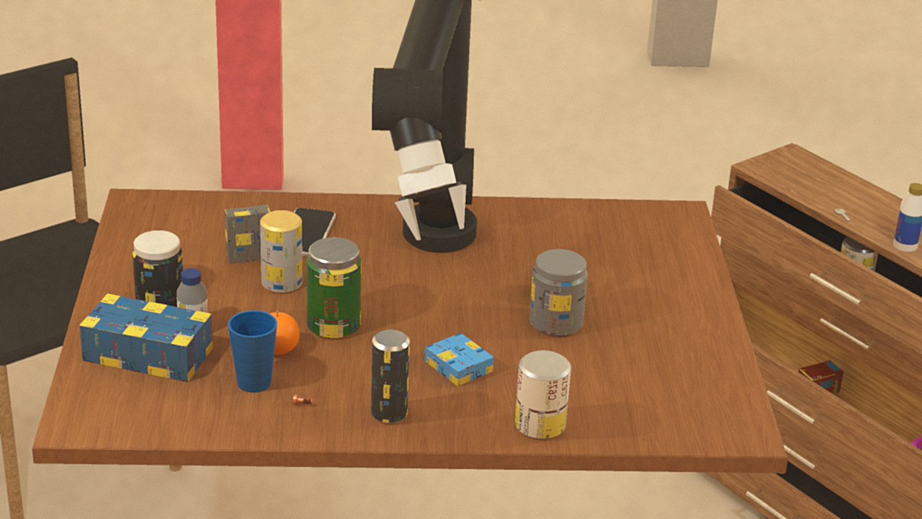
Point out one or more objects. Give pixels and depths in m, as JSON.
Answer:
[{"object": "box", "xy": [459, 359], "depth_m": 2.584}, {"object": "jar", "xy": [157, 267], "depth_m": 2.663}]

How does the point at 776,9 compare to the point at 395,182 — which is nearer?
the point at 395,182

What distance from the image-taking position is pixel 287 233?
8.909 ft

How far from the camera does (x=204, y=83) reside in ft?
18.28

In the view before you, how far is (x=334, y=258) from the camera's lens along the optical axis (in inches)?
102.47

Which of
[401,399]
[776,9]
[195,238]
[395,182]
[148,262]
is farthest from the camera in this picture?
[776,9]

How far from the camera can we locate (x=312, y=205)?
9.941ft

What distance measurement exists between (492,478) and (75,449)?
159.4 cm

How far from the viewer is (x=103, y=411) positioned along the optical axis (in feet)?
8.14

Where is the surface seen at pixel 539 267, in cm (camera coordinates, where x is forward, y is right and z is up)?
(265.6, 12.2, -1.2)

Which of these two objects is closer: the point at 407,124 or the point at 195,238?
the point at 407,124

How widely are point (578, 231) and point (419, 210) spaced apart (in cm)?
28.7

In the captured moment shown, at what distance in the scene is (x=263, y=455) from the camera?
242.1 centimetres

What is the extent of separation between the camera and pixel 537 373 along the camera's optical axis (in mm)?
2416

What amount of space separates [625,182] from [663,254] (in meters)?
2.19

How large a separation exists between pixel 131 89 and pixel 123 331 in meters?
3.09

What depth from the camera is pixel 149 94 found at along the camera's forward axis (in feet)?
18.00

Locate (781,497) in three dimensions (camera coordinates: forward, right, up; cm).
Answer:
(369.8, 69.2, -51.3)
